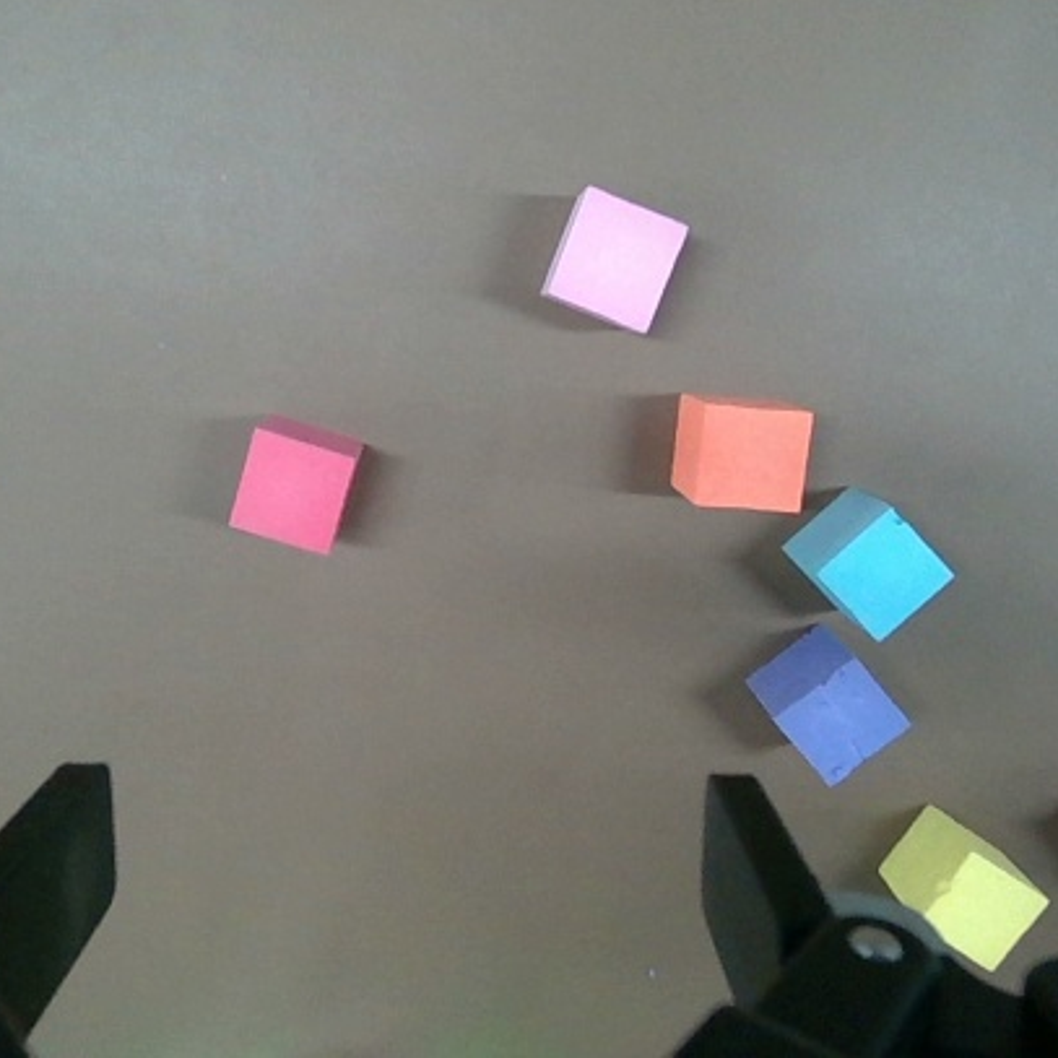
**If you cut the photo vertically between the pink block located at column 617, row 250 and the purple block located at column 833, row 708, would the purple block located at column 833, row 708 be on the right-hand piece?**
yes

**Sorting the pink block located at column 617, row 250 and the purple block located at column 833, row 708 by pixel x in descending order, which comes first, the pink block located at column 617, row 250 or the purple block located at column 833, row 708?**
the purple block

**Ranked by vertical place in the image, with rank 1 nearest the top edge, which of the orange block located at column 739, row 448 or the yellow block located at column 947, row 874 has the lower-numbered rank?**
the orange block

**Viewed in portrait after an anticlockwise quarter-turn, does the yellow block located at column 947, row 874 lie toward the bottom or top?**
top

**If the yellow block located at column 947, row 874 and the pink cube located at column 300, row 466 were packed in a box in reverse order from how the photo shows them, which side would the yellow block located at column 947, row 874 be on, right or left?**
left

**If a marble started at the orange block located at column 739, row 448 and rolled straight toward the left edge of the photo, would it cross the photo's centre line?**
yes

